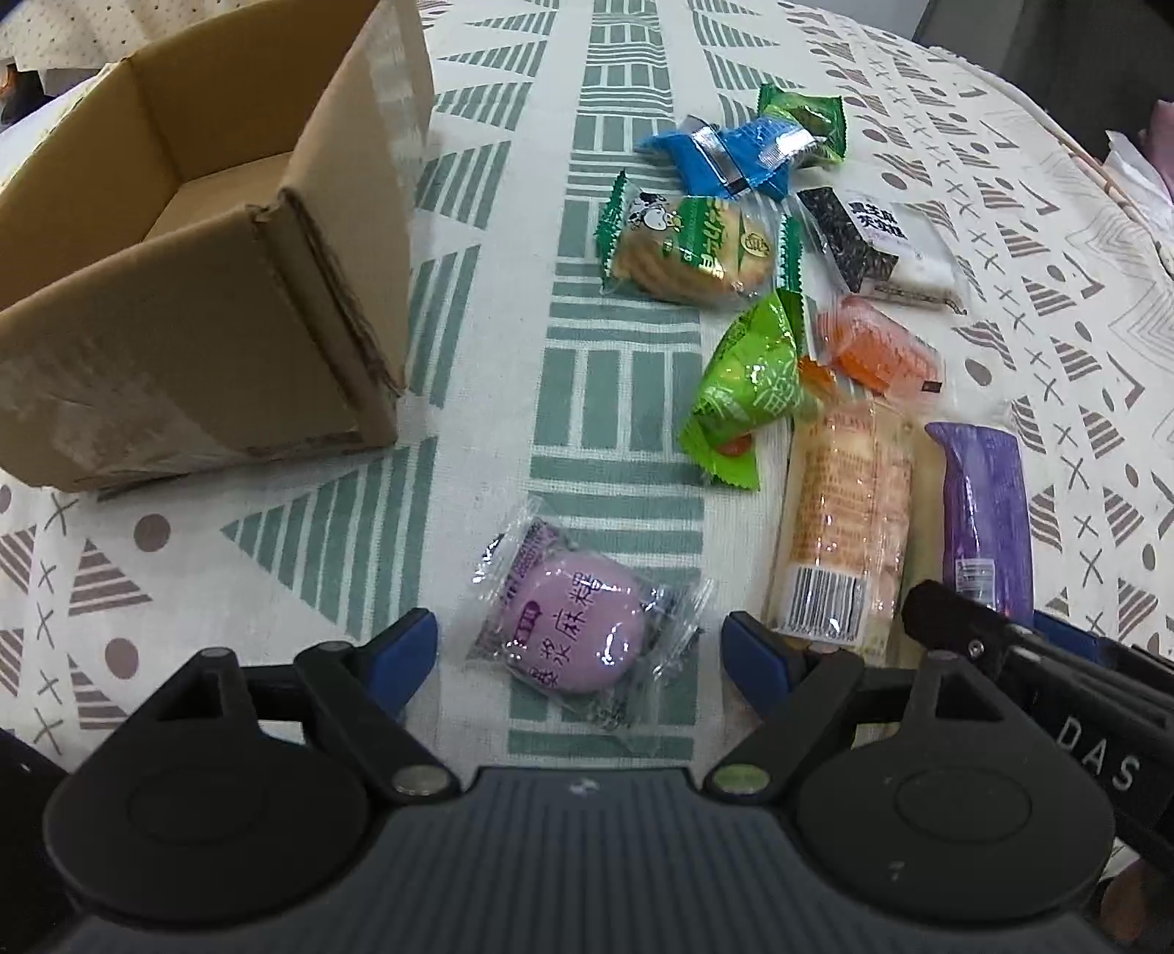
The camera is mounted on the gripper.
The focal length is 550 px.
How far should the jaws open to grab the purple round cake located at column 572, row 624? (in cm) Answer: 3.5
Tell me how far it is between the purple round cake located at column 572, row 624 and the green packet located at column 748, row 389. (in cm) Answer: 7.7
